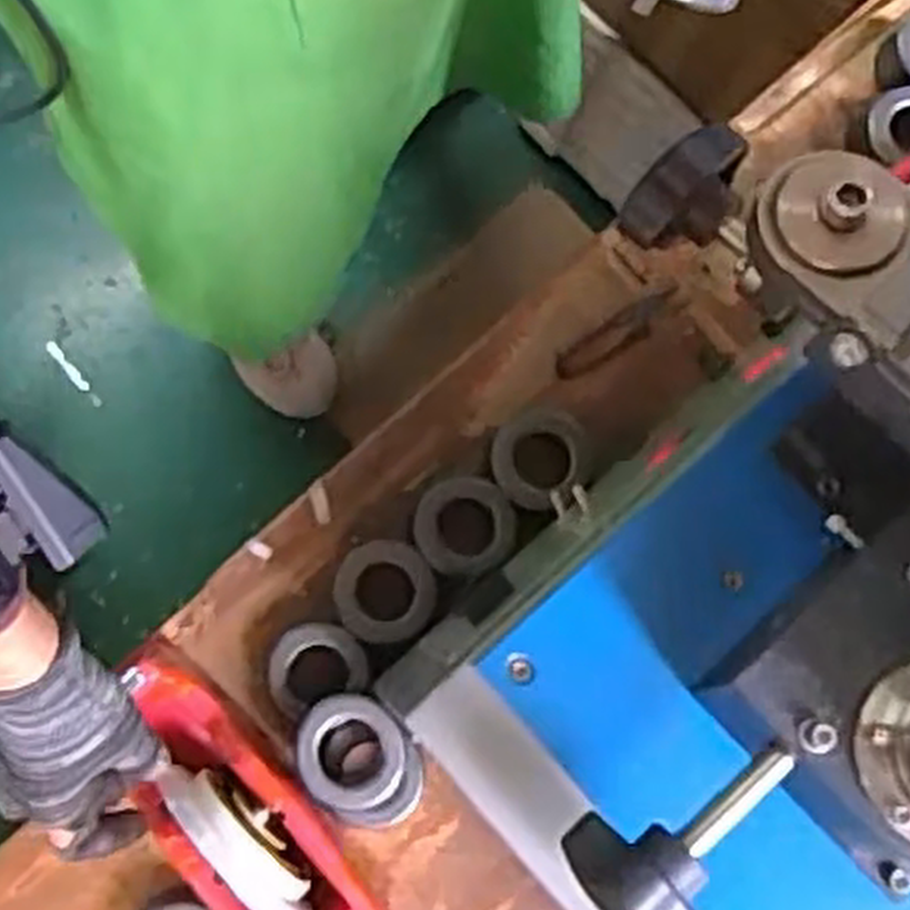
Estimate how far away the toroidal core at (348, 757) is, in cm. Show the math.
Endpoints: (355, 694), (355, 819)
True size ≈ 7.1 cm
Size in the image = 819 - 694 = 125 px
Focal length ≈ 1140 px
Distance from the camera = focal length · true size / size in the image = 1140 · 7.1 / 125 = 64.8 cm
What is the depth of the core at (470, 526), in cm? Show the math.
Endpoints: (411, 526), (517, 526)
True size ≈ 6.5 cm
Size in the image = 517 - 411 = 106 px
Distance from the camera = focal length · true size / size in the image = 1140 · 6.5 / 106 = 69.9 cm
